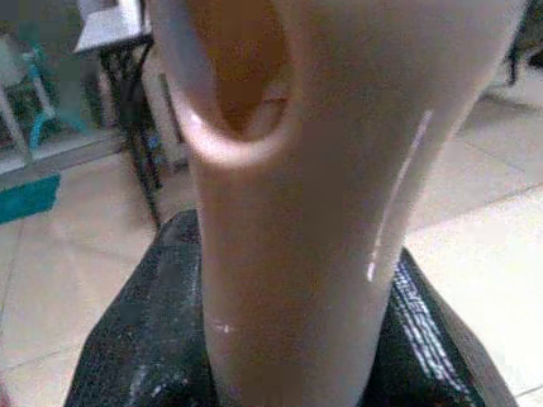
- camera depth of the spot at pixel <122, 339>: 6.0 cm.
- the spot at pixel <433, 318> depth value: 6.4 cm.
- the spot at pixel <494, 381> → the spot at pixel <122, 339> length: 4.3 cm.
- estimated depth of the spot at pixel <494, 381>: 6.3 cm.
- distance between the spot at pixel <386, 121> and the spot at pixel <433, 318>: 2.7 cm.
- lens-to-spot at pixel <429, 307> distance: 6.5 cm.
